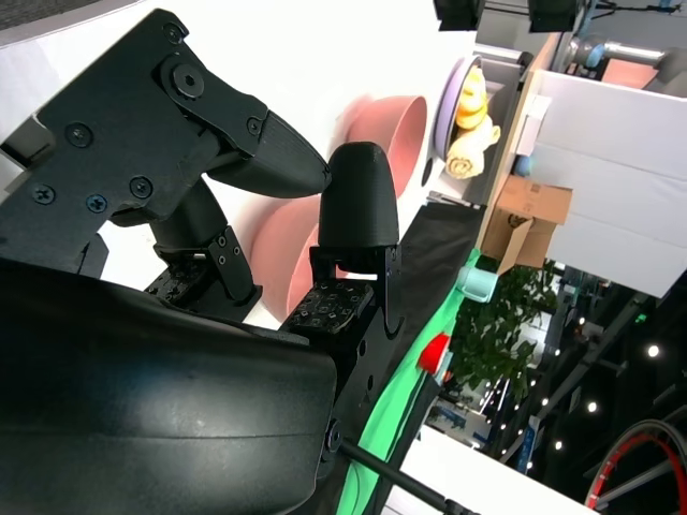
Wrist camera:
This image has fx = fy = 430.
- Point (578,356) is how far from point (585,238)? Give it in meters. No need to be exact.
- Estimated: 2.7 metres.
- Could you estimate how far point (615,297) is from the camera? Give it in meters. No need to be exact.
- The depth is 4.2 metres.
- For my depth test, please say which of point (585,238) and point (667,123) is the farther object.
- Point (585,238) is further.
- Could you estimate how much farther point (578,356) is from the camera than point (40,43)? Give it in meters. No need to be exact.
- Approximately 4.4 metres.
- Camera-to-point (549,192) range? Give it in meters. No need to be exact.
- Close to 2.1 metres.
